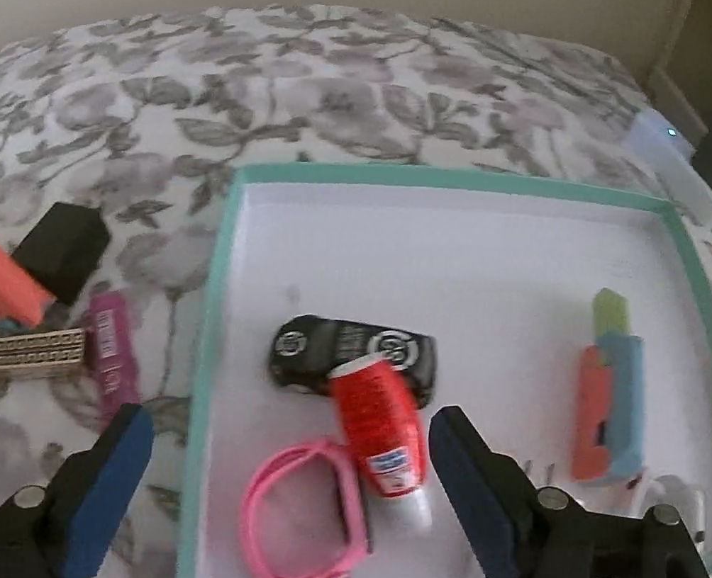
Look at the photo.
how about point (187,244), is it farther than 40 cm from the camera No.
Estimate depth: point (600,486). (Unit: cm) ~17.3 cm.
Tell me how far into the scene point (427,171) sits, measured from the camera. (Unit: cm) ~23.2 cm.
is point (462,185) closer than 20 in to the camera Yes.
